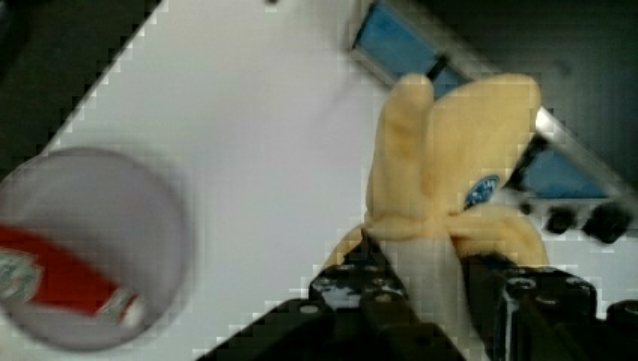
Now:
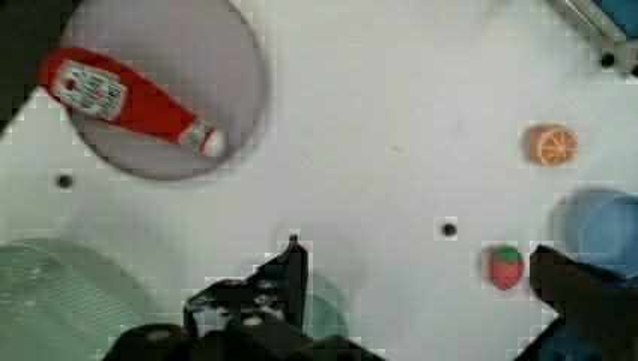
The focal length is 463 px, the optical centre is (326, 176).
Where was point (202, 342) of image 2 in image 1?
on the gripper
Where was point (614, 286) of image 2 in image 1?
on the gripper
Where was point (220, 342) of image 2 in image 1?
on the gripper
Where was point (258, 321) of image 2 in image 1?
on the gripper
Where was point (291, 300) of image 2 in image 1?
on the gripper
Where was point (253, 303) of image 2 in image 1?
on the gripper
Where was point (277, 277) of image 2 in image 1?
on the gripper
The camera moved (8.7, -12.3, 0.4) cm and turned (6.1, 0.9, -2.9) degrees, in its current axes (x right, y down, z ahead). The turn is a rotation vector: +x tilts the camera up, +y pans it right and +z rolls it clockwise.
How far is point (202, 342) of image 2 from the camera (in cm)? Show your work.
Match in image 1: it moves with the camera, so can't triangulate
Depth by eye ≈ 9.9 cm
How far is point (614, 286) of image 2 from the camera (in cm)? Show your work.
Match in image 1: it moves with the camera, so can't triangulate
Depth by eye ≈ 12.5 cm
